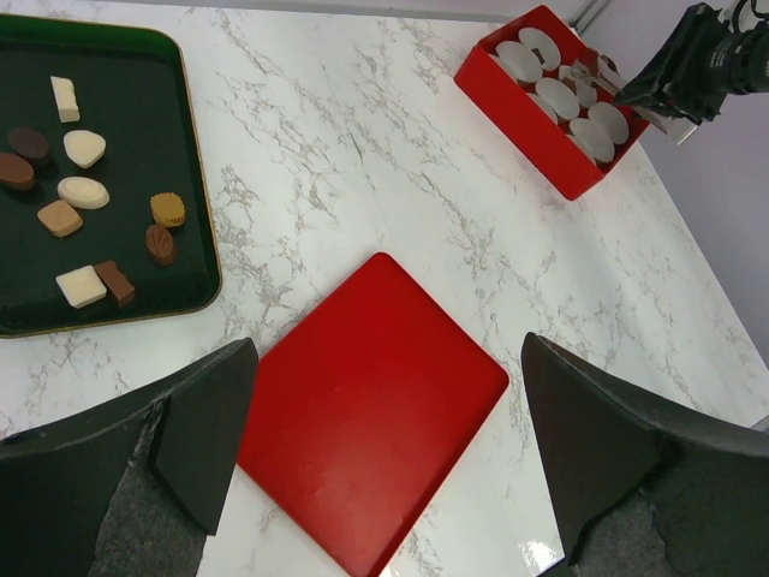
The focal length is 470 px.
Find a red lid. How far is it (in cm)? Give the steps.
Location: (375, 393)
Edge pixels: (281, 506), (458, 328)
Span in pixels = sqrt((458 - 281)^2 + (506 - 328)^2) = 251 px
Physical span: about 24.4 cm
Depth = focal length * physical span / span in pixels = 470 * 24.4 / 251 = 45.7 cm
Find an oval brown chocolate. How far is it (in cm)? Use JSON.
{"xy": [17, 173], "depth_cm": 38.6}
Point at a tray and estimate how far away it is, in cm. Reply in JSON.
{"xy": [126, 71], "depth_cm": 48.0}
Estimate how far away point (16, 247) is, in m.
0.384
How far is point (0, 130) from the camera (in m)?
0.412
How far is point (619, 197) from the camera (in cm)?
70.7
